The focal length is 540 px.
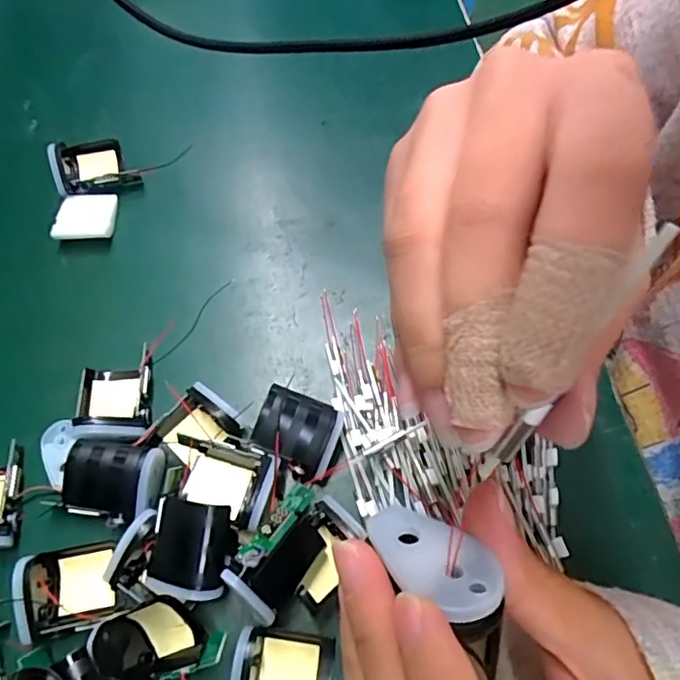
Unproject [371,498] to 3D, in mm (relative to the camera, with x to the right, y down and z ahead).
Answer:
(16, 79, 270)

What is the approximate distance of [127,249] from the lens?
0.336m

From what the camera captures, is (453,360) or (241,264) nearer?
(453,360)

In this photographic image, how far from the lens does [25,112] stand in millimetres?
387

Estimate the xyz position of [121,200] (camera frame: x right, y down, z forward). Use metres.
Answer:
(-0.142, -0.091, 0.350)

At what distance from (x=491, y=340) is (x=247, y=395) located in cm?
21.1

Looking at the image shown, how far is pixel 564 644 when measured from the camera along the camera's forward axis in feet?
0.424

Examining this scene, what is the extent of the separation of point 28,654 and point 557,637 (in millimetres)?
227

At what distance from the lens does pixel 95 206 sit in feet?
1.124

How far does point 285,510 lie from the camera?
24.4 centimetres

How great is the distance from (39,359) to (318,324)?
16.0 cm

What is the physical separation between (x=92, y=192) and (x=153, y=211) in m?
0.040

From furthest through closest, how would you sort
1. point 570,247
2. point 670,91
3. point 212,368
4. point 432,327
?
point 212,368 → point 670,91 → point 432,327 → point 570,247

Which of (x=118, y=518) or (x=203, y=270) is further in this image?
(x=203, y=270)

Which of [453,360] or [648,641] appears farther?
[648,641]

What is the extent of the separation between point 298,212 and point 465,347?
10.37 inches

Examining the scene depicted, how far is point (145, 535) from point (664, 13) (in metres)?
0.321

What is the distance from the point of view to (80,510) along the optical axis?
26.2cm

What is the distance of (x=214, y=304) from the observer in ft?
1.060

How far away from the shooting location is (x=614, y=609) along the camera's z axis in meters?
0.137

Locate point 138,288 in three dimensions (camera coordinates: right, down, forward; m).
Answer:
(-0.122, -0.032, 0.327)

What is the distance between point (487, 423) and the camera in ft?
0.349

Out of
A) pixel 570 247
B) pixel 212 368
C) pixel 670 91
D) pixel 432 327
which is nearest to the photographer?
pixel 570 247
